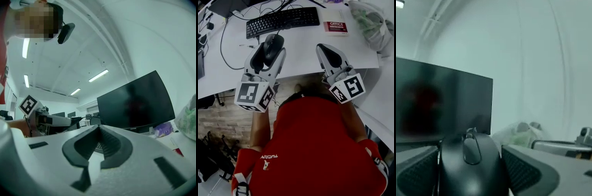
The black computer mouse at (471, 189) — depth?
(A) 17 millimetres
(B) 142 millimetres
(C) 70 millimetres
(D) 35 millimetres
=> C
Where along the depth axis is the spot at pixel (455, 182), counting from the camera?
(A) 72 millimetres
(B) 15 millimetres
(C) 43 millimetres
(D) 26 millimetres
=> A
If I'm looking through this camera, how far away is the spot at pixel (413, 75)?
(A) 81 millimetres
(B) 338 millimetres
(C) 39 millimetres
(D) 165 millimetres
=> B
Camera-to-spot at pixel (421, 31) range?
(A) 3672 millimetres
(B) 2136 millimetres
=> B
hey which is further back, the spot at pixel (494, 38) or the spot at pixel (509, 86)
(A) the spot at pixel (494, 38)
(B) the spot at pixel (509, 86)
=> A
